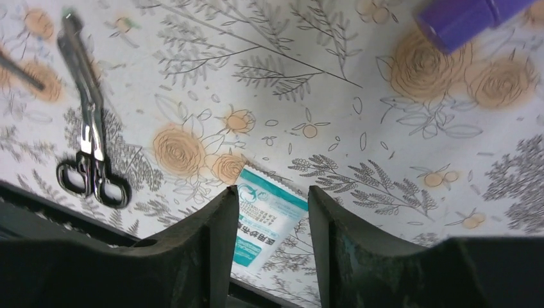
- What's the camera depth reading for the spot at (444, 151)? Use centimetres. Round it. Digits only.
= 17
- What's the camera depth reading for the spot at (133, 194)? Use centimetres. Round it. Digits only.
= 23
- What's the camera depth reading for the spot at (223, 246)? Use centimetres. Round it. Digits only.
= 10
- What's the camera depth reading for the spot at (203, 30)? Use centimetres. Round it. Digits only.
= 16
